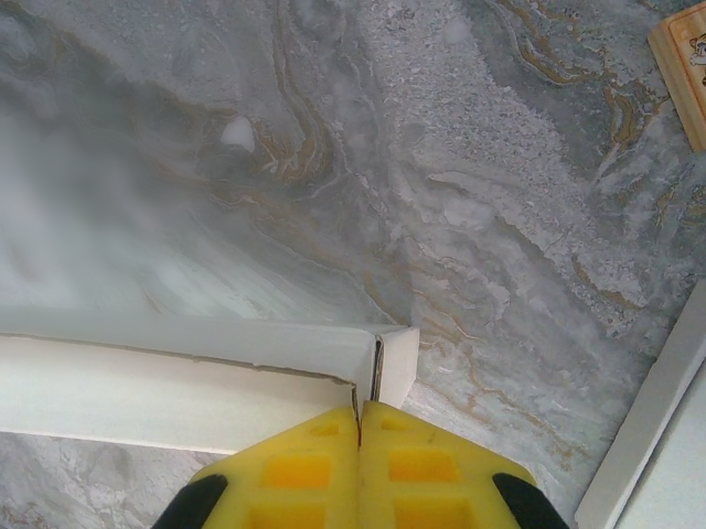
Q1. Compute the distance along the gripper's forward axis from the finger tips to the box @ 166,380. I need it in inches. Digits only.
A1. 0.5

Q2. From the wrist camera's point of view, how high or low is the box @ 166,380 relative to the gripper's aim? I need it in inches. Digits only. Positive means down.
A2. -0.1

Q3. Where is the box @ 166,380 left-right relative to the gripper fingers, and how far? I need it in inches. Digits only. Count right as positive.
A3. -1.8

